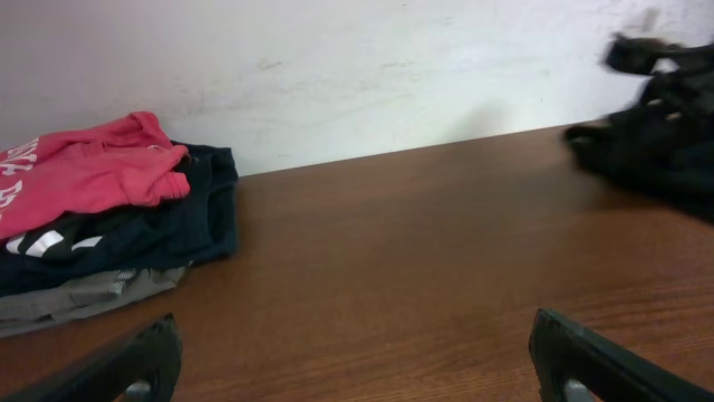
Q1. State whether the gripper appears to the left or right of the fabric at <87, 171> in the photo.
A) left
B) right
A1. B) right

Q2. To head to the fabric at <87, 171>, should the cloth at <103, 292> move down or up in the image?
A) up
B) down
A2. A) up

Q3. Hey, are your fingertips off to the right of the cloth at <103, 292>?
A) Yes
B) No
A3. A) Yes

